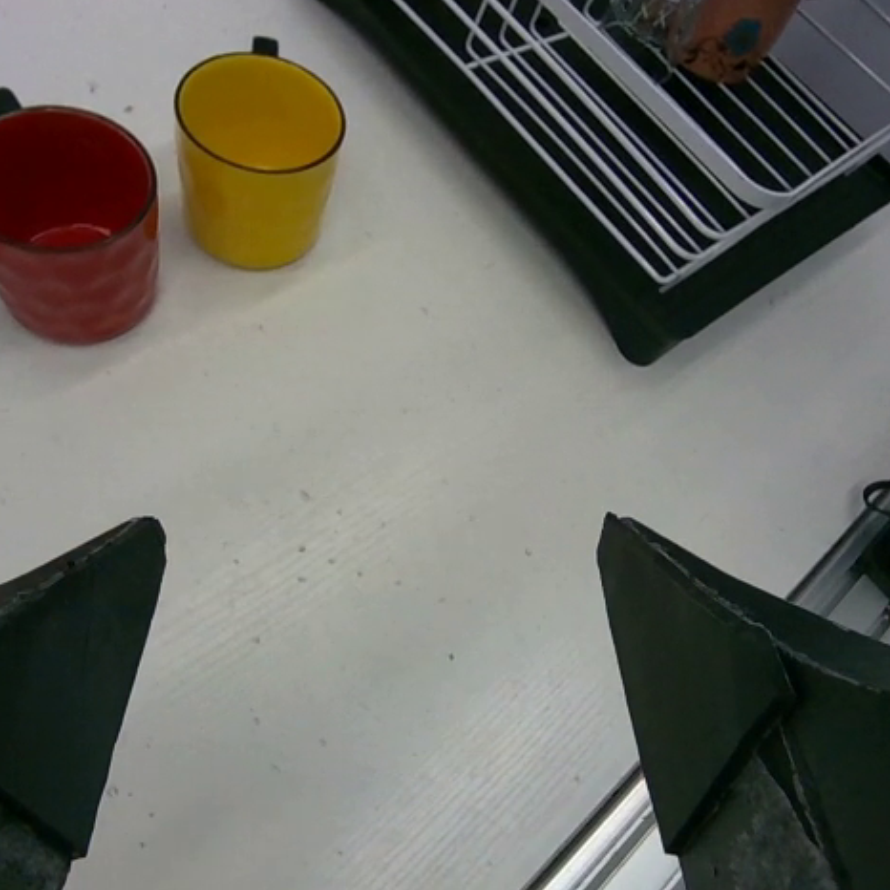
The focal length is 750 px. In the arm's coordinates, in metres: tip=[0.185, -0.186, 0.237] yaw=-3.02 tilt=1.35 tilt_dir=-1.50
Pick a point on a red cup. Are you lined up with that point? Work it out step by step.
Red cup: at (56, 218)
Where the gripper would land if it went straight down: (283, 729)
Gap right in the image ≈ -0.146 m
Gap up in the image ≈ 0.252 m
Image right, in the arm's axes = (cos(yaw), sin(yaw)) = (cos(-3.02), sin(-3.02)) = (-0.993, -0.121)
Image up, in the arm's axes = (-sin(yaw), cos(yaw)) = (0.121, -0.993)
Move = gap right × image right + gap up × image up = -0.146 × (-0.993, -0.121) + 0.252 × (0.121, -0.993) = (0.175, -0.233) m
Target = tip + move = (0.185, -0.186) + (0.175, -0.233) = (0.360, -0.419) m
Length of the move = √(0.175² + (-0.233)²) = 0.291 m
Lined up (within 0.02 m)? 0.291 ≥ 0.02, so no
